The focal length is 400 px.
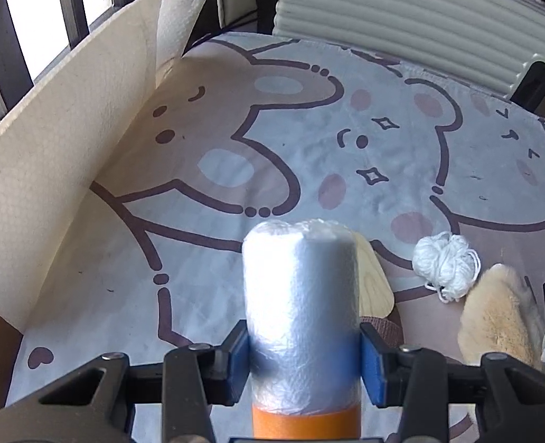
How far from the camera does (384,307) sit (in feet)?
1.075

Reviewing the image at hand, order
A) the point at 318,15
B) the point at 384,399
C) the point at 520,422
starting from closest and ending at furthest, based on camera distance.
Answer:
the point at 520,422 → the point at 384,399 → the point at 318,15

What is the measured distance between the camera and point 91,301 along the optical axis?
34.1cm

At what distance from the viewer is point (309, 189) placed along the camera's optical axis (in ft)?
1.386

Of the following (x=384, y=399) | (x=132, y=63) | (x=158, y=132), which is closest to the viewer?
(x=384, y=399)

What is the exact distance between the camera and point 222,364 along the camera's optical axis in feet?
0.345

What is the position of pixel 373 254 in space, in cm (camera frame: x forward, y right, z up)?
(35.7, 9.3, -3.1)

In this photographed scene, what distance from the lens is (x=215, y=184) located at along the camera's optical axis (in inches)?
16.59

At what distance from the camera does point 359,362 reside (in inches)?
5.12

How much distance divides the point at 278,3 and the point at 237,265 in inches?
16.93

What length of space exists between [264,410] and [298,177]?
32.8cm

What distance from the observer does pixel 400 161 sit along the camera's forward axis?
457 mm

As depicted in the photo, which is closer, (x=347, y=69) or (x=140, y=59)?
(x=140, y=59)

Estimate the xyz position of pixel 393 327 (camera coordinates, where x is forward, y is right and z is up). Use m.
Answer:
(0.301, 0.097, -0.086)

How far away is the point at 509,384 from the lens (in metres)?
0.072

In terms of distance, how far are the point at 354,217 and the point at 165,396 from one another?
0.350 m

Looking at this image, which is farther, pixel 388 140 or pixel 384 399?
pixel 388 140

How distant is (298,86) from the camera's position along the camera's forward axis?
0.525 meters

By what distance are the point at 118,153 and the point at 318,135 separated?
0.245 m

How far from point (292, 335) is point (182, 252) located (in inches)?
10.53

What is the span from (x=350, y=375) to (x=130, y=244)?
0.305 metres

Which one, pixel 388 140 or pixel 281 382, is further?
pixel 388 140

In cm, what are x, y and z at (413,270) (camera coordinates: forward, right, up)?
(36.8, 13.9, -4.8)
